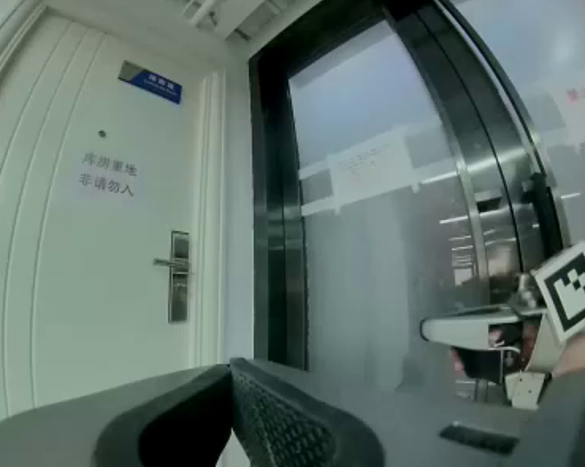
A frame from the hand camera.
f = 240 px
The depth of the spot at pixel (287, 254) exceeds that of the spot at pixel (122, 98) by 17.3 in.
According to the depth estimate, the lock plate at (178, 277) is 30.7 in from the camera.
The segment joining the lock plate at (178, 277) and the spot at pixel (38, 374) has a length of 21.6 in.
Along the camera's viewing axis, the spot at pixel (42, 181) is 17.7 in out.
